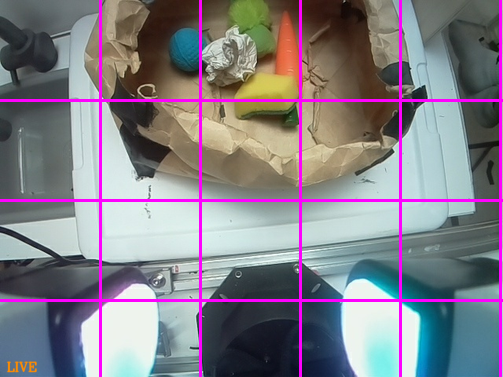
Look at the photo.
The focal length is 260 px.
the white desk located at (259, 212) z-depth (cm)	28
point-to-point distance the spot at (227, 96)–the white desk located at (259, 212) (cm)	13
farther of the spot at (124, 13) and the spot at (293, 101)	spot at (293, 101)
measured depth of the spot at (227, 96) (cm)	29
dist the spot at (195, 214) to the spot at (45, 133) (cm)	21
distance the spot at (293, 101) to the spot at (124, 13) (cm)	16
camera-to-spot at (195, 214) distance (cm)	28
